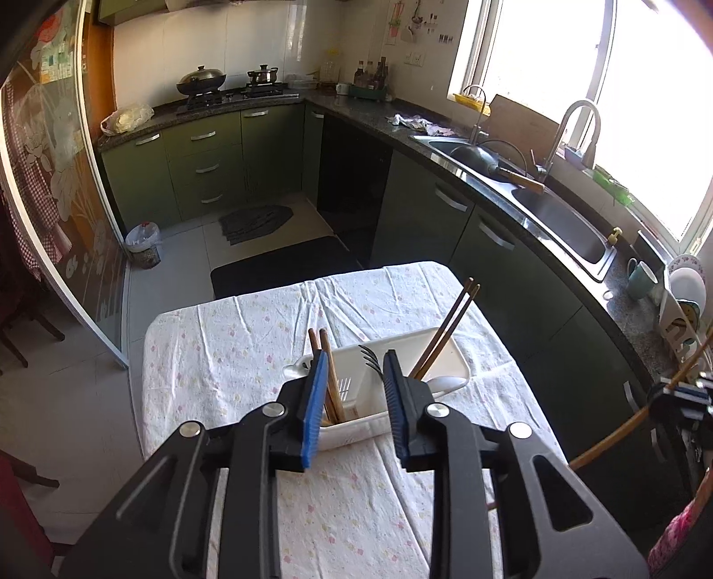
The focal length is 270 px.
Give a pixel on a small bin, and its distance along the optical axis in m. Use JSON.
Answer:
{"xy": [144, 245], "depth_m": 1.249}

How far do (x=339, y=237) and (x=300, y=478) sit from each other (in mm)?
1438

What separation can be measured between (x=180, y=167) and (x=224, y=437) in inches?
68.79

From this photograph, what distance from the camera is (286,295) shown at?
45.3 centimetres

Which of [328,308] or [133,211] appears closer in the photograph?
[328,308]

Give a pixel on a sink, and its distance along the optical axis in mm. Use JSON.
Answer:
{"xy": [562, 223], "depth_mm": 792}

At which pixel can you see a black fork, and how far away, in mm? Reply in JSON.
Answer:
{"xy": [372, 356], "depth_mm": 231}

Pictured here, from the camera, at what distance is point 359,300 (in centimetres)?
46.8

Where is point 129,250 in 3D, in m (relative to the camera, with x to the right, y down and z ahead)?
(-1.358, -0.250, 1.236)

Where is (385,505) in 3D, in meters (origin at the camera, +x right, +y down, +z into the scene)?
(0.038, 0.261, 0.258)

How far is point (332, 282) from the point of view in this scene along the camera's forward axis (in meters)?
0.487

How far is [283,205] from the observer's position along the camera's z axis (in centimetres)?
189.1

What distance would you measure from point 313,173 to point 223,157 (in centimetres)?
58.5

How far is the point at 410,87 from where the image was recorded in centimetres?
132.8

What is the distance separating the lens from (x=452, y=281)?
0.530 m

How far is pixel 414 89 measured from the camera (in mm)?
1309

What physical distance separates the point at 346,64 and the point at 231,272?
1.734 m

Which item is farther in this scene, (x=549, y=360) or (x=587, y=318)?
(x=549, y=360)

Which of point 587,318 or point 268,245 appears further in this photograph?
point 268,245

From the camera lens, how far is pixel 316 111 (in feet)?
4.254
